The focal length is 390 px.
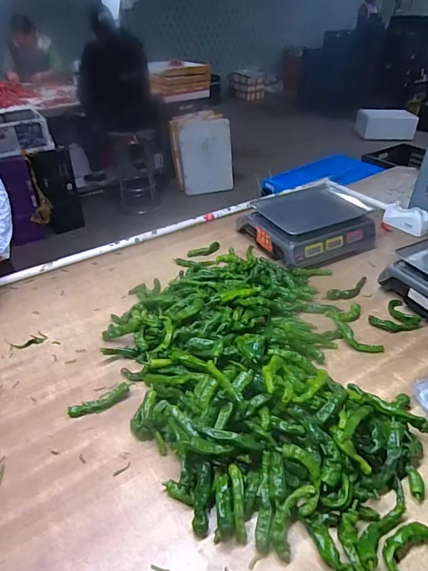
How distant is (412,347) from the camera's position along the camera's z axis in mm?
924

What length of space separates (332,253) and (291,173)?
3.601 feet

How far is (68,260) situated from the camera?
1.215 m

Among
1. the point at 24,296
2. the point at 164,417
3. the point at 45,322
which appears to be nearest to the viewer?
the point at 164,417

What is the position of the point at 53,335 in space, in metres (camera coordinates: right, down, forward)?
(-0.400, 0.125, 0.966)

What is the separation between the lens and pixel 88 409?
0.777 m

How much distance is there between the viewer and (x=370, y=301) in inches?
41.25

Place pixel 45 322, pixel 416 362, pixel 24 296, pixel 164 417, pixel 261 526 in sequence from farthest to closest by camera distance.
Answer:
pixel 24 296, pixel 45 322, pixel 416 362, pixel 164 417, pixel 261 526

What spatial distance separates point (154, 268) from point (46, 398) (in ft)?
1.673

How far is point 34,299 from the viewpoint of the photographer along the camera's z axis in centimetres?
108.7

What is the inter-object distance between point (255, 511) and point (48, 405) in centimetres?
45.9

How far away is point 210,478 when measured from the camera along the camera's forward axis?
2.060ft

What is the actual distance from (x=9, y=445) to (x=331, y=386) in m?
0.628

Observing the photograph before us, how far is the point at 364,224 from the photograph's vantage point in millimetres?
1223

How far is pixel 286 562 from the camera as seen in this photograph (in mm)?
566

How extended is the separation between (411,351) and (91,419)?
72.9 cm

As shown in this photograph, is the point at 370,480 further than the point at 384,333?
No

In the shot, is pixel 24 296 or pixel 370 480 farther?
pixel 24 296

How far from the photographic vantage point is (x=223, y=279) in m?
1.085

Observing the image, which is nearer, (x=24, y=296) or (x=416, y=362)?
(x=416, y=362)

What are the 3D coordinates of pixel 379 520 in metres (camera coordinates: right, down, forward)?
(0.259, 0.367, 0.607)

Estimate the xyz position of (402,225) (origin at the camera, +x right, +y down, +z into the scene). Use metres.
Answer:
(0.664, -0.210, 1.365)

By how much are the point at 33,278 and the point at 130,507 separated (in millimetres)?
766
